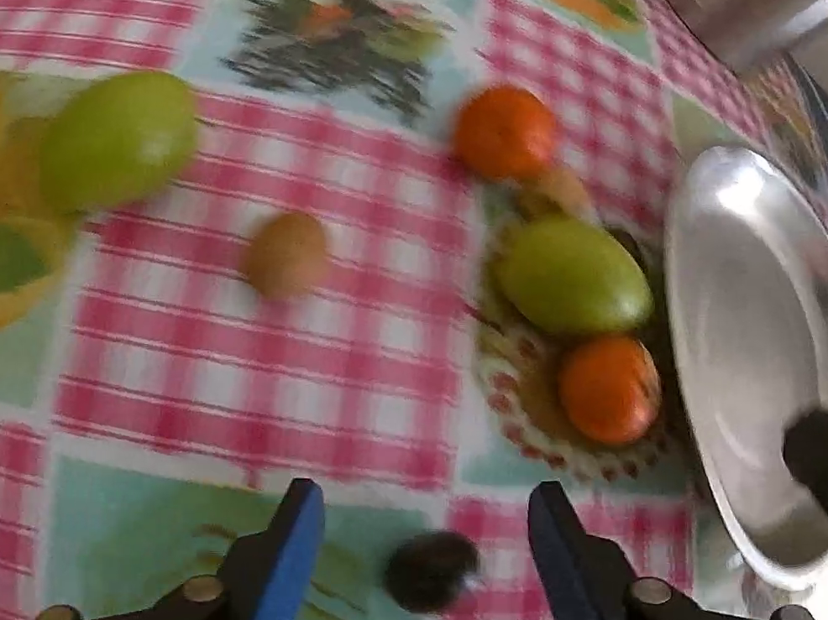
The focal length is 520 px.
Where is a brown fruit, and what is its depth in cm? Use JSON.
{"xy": [287, 252], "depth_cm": 13.3}
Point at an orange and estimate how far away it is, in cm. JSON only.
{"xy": [610, 380], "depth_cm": 15.6}
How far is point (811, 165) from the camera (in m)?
0.339
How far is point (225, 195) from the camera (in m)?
0.148
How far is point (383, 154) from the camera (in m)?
0.172
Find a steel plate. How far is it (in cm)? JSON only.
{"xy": [763, 312], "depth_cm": 25.1}
